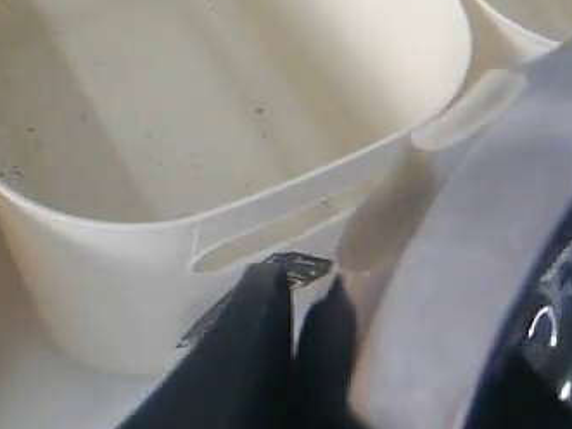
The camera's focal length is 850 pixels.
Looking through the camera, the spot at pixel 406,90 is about 33.8 centimeters away.
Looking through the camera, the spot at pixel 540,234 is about 8.2 centimeters away.
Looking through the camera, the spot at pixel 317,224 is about 30.9 centimeters away.
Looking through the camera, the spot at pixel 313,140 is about 42.8 centimeters away.
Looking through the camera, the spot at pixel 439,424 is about 8.1 centimeters away.
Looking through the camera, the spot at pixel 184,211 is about 40.6 centimeters away.
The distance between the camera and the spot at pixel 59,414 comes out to 36.1 centimeters.
